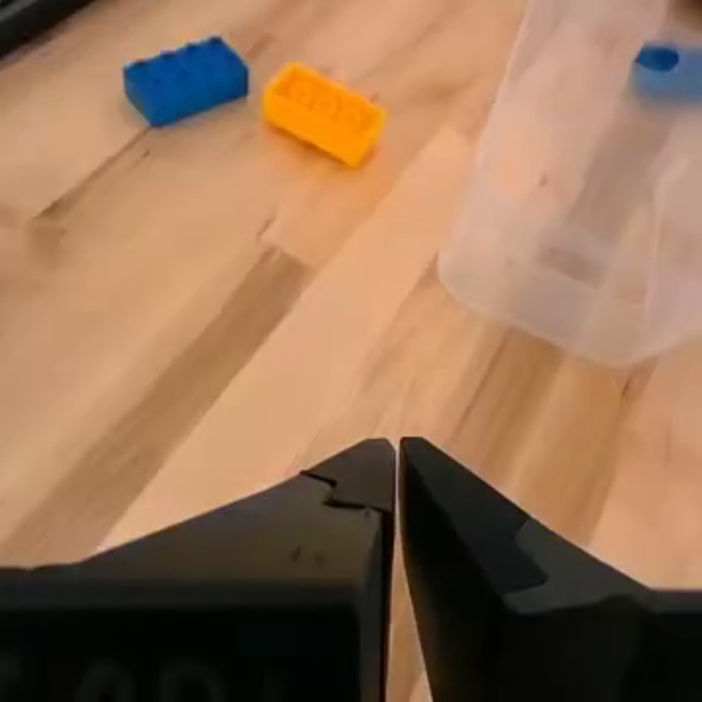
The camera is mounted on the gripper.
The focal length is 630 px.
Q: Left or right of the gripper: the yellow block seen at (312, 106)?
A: left
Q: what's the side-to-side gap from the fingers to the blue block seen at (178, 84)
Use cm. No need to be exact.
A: 10 cm to the left
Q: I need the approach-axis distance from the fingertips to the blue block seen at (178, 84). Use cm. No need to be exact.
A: roughly 29 cm
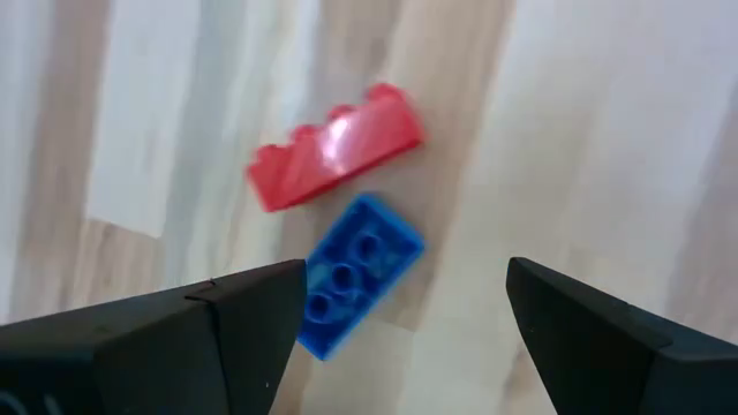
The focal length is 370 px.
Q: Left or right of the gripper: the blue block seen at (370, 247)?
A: left
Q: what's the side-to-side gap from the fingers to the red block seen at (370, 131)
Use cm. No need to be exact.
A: 1 cm to the left
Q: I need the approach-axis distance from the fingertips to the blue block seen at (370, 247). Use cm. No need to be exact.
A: roughly 4 cm
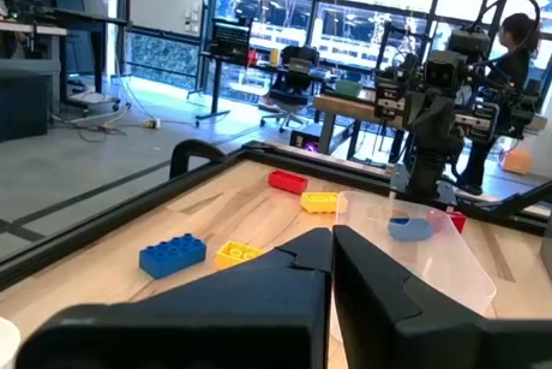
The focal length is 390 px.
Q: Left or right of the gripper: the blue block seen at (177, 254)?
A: left
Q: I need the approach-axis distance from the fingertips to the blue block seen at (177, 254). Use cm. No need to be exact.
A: roughly 26 cm
